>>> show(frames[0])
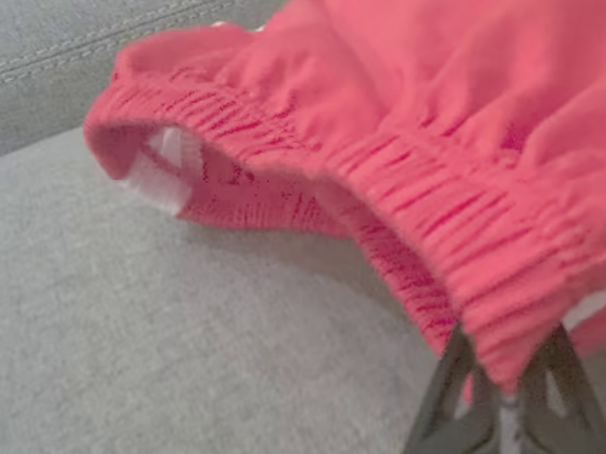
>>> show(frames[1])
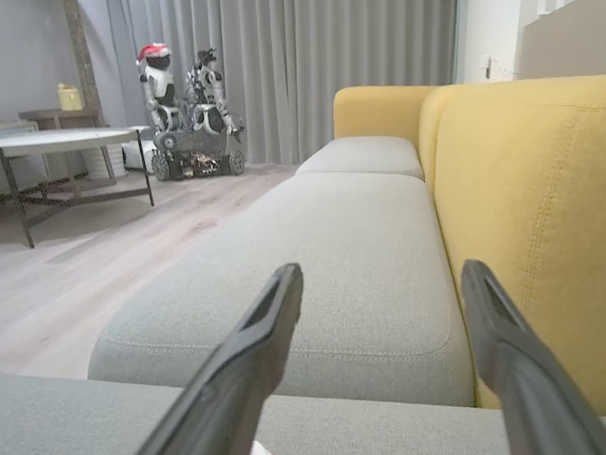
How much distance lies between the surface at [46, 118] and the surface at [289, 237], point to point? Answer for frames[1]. 2573 mm
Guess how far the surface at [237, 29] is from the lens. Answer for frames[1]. 3491 mm
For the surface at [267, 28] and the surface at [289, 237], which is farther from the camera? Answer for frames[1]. the surface at [267, 28]
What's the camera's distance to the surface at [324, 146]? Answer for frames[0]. 151 mm
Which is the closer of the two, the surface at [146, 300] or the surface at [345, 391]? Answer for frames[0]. the surface at [345, 391]
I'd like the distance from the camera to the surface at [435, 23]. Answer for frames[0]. 170 mm
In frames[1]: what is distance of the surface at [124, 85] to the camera 3747 mm
